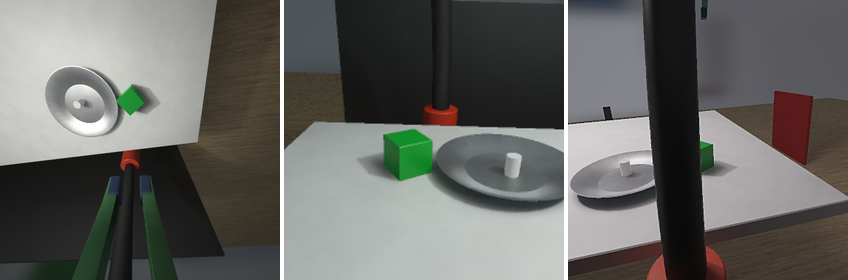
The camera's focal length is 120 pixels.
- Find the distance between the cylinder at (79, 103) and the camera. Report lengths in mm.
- 371 millimeters
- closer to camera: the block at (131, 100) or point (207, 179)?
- the block at (131, 100)
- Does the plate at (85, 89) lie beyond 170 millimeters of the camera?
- yes
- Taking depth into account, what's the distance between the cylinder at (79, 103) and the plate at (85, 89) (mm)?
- 52 millimeters
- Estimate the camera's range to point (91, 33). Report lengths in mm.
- 308 millimeters
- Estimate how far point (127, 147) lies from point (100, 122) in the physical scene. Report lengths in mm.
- 155 millimeters
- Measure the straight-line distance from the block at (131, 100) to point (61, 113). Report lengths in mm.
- 266 millimeters
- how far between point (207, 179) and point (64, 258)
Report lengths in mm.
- 1750 millimeters
